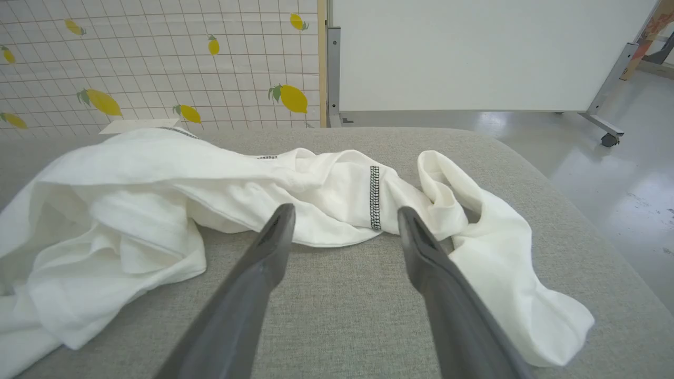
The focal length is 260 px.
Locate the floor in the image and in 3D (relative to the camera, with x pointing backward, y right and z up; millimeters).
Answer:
(622, 158), at (-943, 1099, 114)

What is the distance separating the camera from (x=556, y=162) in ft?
3.019

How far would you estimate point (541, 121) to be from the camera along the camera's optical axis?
1151 mm

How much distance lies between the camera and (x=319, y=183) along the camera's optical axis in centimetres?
20.3

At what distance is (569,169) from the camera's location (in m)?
0.893

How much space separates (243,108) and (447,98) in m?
0.763

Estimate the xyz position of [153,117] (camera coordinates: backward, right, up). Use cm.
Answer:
(-81.0, -58.2, 22.7)

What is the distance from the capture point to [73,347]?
0.460 ft

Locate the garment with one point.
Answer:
(158, 200)

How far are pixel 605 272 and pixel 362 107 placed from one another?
2.950 ft

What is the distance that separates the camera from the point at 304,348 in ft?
0.486

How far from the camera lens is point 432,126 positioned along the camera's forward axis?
108.3 cm

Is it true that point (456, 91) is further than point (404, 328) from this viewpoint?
Yes

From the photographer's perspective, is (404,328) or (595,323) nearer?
(404,328)

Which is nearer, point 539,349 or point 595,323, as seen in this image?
point 539,349

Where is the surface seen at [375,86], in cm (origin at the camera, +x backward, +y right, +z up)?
(-96.3, 14.7, 37.9)

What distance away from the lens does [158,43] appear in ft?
2.209

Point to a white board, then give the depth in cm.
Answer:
(474, 53), 90.2 cm

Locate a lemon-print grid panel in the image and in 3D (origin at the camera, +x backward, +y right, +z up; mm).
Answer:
(158,63), at (-708, -497, 348)

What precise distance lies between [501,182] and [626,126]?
4.799 ft

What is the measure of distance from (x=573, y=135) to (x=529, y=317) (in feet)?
4.282
